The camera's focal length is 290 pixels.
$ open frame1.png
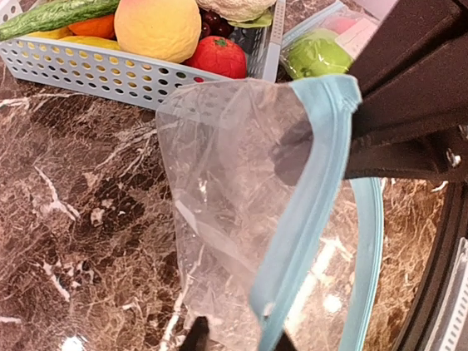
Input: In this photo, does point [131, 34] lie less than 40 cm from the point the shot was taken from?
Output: Yes.
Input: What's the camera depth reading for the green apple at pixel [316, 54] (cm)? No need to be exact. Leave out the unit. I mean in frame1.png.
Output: 27
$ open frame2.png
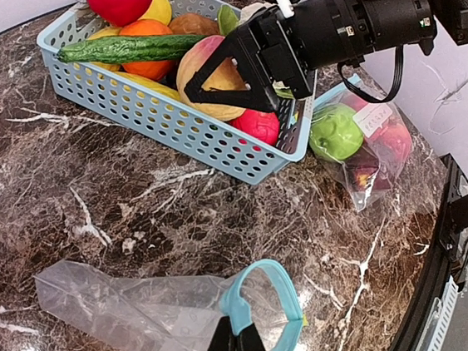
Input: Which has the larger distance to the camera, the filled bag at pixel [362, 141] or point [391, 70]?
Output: point [391, 70]
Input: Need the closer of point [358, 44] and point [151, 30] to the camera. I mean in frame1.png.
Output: point [151, 30]
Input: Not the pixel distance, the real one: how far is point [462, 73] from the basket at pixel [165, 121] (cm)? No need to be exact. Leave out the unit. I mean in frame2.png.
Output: 65
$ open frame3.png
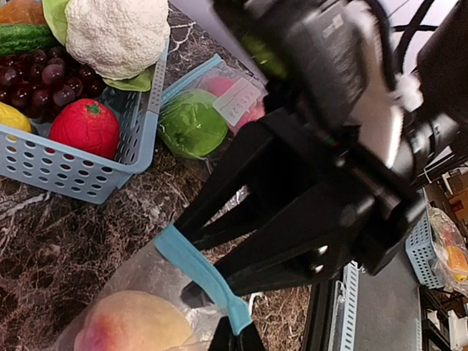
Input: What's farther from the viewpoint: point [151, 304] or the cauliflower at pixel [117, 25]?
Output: cauliflower at pixel [117, 25]
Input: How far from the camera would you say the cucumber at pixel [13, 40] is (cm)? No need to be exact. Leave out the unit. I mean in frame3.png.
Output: 17
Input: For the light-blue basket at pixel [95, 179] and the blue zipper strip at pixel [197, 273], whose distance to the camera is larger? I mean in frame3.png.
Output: light-blue basket
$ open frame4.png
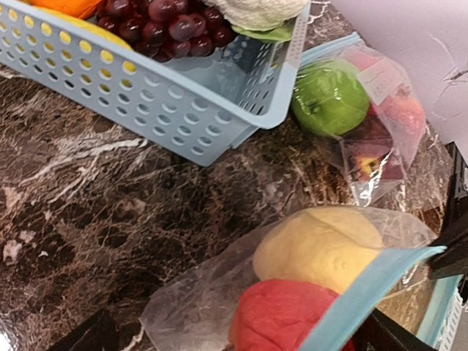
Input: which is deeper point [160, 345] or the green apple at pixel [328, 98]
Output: green apple at pixel [328, 98]
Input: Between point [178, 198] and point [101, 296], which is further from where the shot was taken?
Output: point [178, 198]
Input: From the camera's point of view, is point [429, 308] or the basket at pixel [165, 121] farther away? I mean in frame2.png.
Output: point [429, 308]
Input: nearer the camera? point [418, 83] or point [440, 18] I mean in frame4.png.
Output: point [440, 18]
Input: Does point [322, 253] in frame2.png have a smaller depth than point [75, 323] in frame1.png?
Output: No.
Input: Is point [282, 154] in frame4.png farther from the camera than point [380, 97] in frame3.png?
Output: Yes.
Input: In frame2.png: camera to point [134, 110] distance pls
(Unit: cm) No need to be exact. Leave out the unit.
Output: 27
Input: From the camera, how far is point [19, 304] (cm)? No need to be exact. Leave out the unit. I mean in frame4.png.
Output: 13
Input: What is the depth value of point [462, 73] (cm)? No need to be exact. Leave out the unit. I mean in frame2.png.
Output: 48
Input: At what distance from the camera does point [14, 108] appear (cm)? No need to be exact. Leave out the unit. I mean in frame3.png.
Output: 18
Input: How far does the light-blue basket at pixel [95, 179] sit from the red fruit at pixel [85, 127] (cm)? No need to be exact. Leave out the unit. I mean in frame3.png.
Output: 4
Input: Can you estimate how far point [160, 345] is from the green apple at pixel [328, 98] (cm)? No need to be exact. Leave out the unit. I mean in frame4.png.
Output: 23
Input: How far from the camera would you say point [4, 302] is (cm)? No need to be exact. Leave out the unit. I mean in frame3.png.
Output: 15
